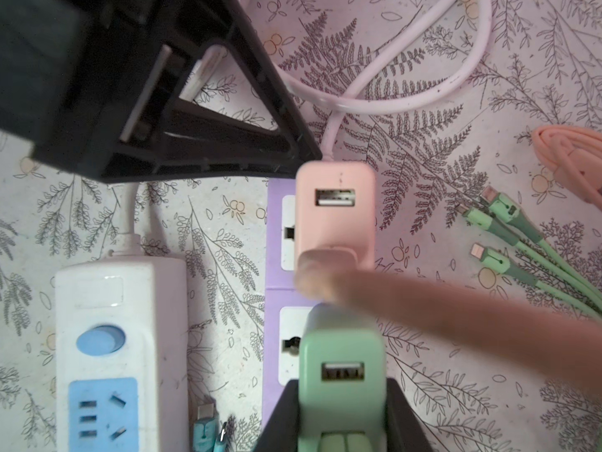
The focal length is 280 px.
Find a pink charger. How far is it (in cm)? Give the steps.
Pixel: (335, 210)
Endpoints: (294, 215), (375, 217)
Size in pixels = sqrt((375 - 294)^2 + (217 - 215)^2) = 81 px
Physical size ≈ 2.5 cm
Depth = focal length * physical size / size in pixels = 280 * 2.5 / 81 = 8.6 cm
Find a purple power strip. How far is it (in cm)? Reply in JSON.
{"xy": [273, 236], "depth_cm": 13.3}
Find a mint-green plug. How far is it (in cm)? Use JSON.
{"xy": [339, 353], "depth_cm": 7.2}
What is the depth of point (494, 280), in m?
0.16
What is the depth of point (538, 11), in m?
0.17
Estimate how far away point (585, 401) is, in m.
0.16
